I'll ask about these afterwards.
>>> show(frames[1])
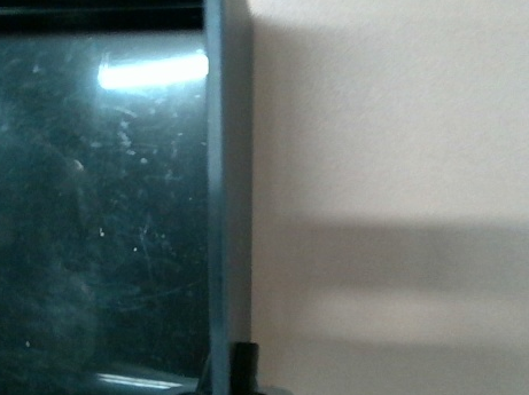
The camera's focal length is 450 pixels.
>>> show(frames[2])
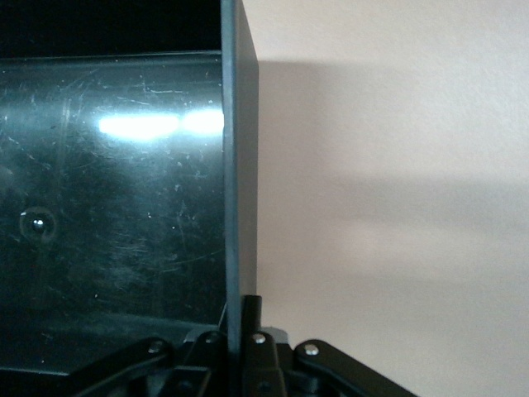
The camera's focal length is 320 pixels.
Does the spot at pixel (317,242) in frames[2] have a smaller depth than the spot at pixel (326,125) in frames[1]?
Nope
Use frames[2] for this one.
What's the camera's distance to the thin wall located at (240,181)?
About 10.6 centimeters
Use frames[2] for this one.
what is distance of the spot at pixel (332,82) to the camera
About 20.1 centimeters
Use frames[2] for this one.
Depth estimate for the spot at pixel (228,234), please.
About 10.2 centimeters
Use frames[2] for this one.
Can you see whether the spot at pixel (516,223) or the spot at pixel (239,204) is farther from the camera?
The spot at pixel (516,223)
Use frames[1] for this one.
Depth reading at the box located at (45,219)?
About 20.4 centimeters
